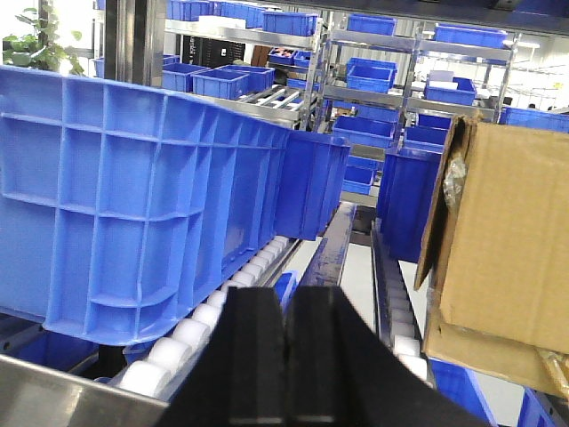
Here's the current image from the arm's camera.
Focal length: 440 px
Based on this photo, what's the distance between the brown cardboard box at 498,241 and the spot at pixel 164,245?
approximately 10.6 inches

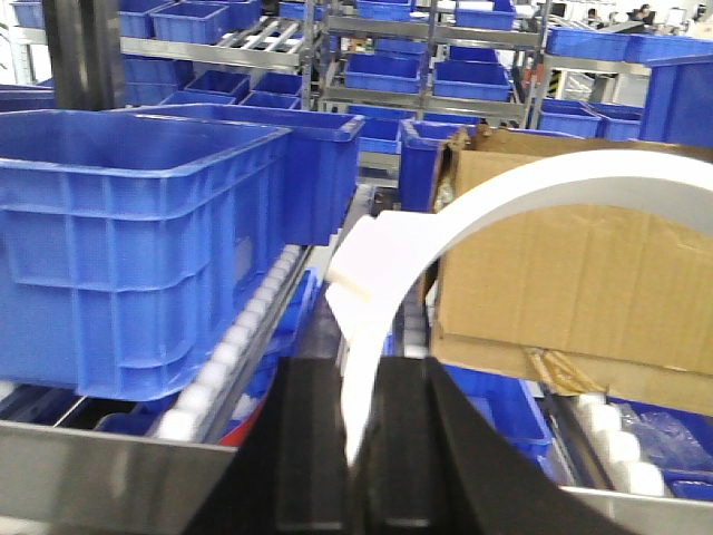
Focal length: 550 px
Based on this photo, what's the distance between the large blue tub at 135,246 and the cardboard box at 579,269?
approximately 14.4 inches

